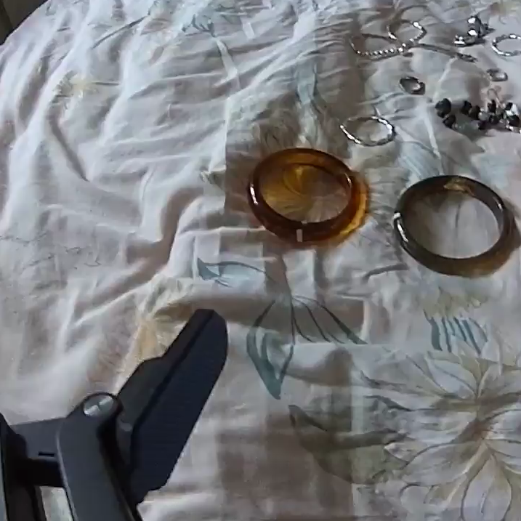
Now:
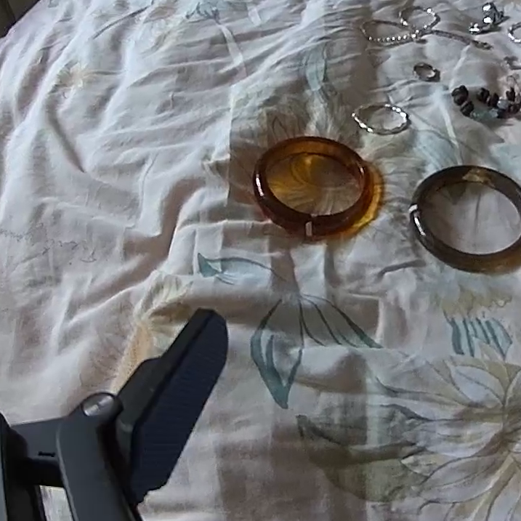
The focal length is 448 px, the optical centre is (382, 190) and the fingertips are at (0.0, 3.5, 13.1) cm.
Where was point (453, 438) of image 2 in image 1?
[431, 426]
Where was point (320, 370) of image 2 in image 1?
[309, 365]
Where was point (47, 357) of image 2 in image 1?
[55, 355]
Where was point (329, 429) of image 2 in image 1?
[318, 417]
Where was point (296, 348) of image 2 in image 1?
[288, 344]
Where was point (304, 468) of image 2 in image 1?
[295, 452]
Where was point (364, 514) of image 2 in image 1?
[350, 495]
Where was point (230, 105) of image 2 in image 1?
[226, 118]
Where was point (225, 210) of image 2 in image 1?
[222, 218]
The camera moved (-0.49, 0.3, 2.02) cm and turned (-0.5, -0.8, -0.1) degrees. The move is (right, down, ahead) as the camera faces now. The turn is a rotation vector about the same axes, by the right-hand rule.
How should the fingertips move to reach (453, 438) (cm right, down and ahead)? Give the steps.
Same point in image 1: (431, 426)
Lens distortion: too large to triangulate
Depth: about 16.9 cm
Right of the camera: about 3.1 cm
Down from the camera: about 10.6 cm
Offset = (right, down, depth) - fingertips = (3.1, 10.6, 16.9) - (0.0, 3.5, 13.1) = (3.1, 7.1, 3.8) cm
Would closing now pinch that exact spot? no
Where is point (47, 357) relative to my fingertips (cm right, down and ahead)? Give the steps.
Same point in image 1: (55, 355)
Lens distortion: too large to triangulate
Depth: about 19.5 cm
Right of the camera: about -19.7 cm
Down from the camera: about 9.8 cm
Offset = (right, down, depth) - fingertips = (-19.7, 9.8, 19.5) - (0.0, 3.5, 13.1) = (-19.7, 6.3, 6.4) cm
Would closing now pinch that exact spot? no
